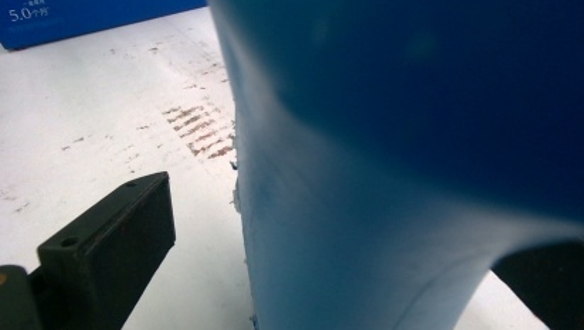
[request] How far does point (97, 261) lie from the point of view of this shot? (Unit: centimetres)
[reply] Around 6 centimetres
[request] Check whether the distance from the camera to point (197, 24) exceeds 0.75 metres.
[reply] No
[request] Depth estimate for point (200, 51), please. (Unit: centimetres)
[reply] Around 32 centimetres
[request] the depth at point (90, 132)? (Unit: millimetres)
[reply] Around 227 millimetres
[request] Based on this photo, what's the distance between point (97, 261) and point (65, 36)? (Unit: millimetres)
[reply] Around 375 millimetres
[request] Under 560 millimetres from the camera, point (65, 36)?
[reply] Yes
